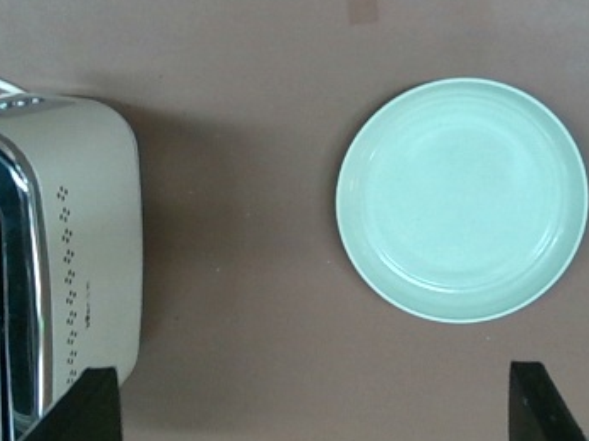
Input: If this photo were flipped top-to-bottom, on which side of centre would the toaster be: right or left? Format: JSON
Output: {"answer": "left"}
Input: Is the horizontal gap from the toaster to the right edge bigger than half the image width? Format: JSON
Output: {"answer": "yes"}
